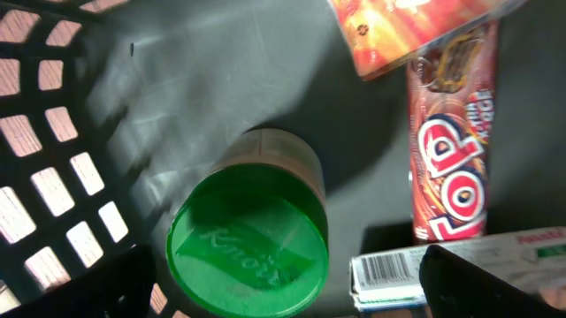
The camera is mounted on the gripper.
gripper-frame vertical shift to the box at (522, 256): 1.9 inches down.
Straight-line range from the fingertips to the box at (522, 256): 5.9 inches.
